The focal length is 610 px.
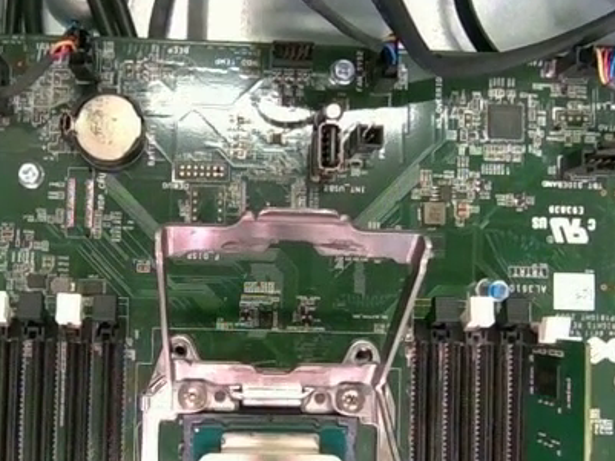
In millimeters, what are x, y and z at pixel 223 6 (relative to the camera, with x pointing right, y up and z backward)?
(-28, 75, -207)

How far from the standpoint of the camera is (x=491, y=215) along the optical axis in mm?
197

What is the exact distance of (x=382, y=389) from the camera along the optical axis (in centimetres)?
18.3

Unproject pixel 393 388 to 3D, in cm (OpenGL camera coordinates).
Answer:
(2.6, -4.8, -18.5)

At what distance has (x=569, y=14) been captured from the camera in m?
0.224

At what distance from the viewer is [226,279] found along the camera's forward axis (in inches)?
7.19

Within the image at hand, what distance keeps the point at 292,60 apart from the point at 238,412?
0.108 m

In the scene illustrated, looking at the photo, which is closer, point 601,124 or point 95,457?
point 95,457

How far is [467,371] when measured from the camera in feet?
0.609

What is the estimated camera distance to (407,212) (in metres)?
0.194

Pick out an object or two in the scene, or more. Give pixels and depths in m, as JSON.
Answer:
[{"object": "socket", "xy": [161, 432], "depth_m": 0.172}]

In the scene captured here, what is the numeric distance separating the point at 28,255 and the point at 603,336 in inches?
7.04

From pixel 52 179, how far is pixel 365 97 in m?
0.099

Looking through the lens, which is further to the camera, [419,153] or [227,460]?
[419,153]

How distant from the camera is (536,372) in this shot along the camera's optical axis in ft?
0.596

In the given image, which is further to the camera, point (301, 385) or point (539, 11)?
point (539, 11)

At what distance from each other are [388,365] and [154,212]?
8.4 centimetres

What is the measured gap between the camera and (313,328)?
18.5 centimetres
